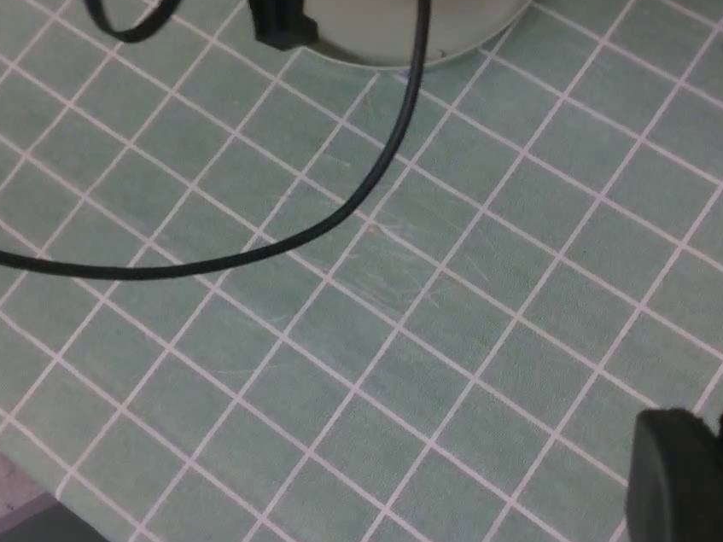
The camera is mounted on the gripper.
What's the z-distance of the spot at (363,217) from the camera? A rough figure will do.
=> 17 in
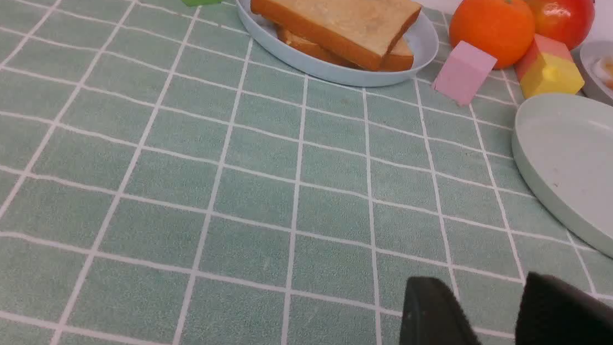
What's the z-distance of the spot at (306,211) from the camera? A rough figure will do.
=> 11 in
